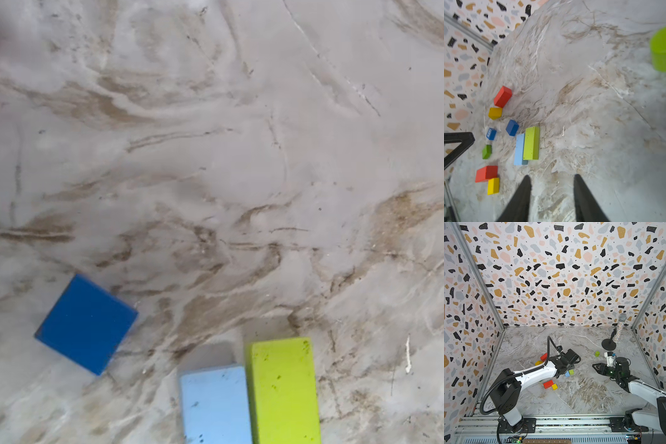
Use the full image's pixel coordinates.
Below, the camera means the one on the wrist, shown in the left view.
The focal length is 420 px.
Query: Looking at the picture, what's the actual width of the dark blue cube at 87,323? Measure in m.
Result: 0.030m
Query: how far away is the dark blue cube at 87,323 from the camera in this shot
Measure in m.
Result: 0.174m
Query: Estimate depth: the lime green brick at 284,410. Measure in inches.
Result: 7.6in
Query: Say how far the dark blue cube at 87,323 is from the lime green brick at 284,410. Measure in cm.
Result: 9.3cm
